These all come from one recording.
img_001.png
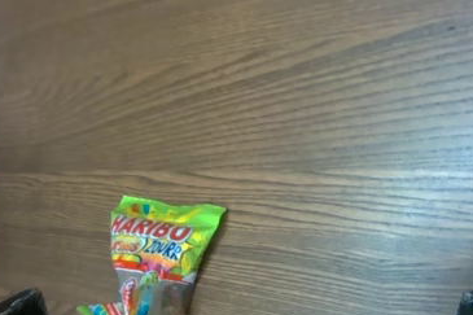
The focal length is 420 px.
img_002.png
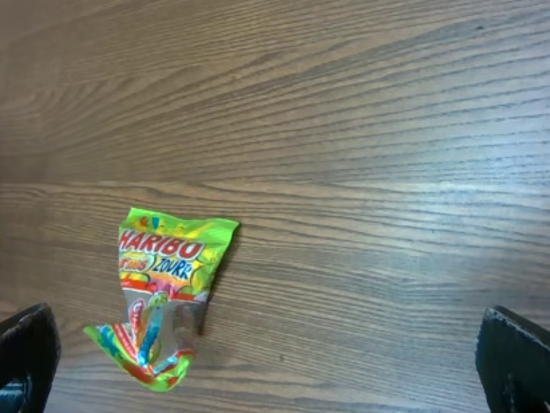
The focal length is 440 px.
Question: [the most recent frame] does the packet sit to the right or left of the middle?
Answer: Left

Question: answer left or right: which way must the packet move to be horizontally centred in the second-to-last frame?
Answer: Right

